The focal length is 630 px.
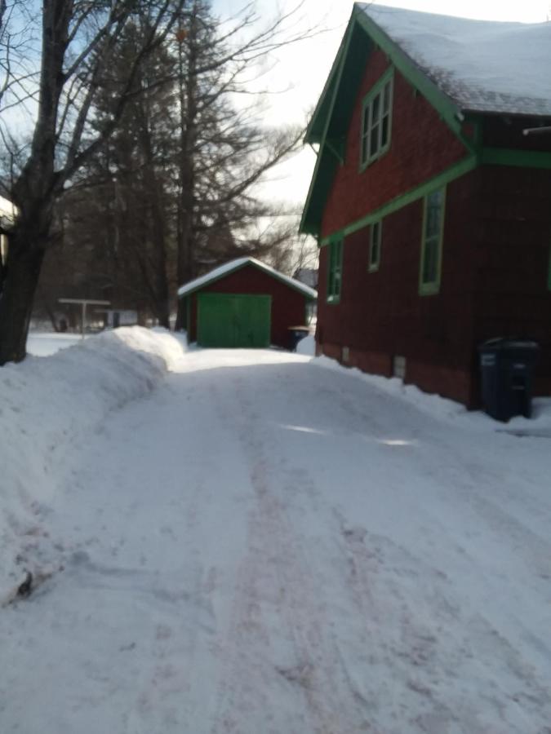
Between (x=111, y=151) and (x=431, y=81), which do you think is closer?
(x=431, y=81)

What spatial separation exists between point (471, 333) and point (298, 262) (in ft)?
140

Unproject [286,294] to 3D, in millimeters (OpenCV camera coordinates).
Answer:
(482, -3281, 28500)

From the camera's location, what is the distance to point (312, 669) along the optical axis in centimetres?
300

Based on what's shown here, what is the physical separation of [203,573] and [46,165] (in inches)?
262

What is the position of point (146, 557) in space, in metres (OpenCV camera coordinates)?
(-0.86, 1.27, 4.19)

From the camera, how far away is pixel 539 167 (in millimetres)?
8562

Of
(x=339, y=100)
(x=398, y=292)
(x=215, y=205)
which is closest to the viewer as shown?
(x=398, y=292)

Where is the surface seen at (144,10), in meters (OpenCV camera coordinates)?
(-1.84, -5.04, 8.86)

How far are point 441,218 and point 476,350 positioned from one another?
7.97 feet

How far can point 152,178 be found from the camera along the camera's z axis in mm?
32344

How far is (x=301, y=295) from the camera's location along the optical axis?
2895cm

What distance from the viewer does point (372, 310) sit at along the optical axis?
13656 millimetres

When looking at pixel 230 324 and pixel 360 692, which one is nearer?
pixel 360 692

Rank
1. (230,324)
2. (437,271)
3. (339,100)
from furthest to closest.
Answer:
1. (230,324)
2. (339,100)
3. (437,271)

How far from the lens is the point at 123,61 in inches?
380

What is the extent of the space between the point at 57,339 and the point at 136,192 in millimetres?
9192

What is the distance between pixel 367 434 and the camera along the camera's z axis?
25.9ft

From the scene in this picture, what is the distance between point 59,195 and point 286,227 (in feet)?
93.5

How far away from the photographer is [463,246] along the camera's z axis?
8.96 m

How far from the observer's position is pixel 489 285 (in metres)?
8.64

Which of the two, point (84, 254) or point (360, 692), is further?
point (84, 254)

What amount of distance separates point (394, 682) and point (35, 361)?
697 centimetres
